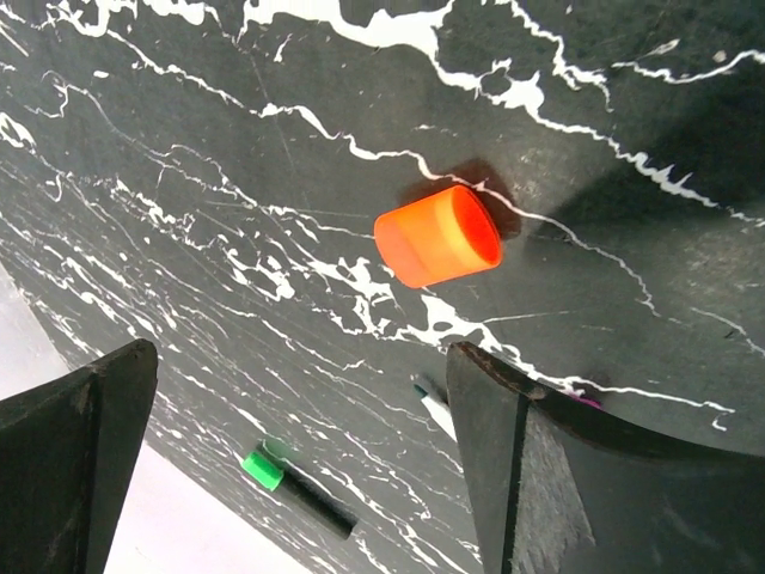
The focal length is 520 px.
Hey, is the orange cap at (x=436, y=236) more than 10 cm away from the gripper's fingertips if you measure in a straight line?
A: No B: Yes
A: No
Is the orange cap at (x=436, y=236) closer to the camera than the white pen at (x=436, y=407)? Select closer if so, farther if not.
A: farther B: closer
B: closer
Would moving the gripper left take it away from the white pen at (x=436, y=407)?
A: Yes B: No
A: Yes
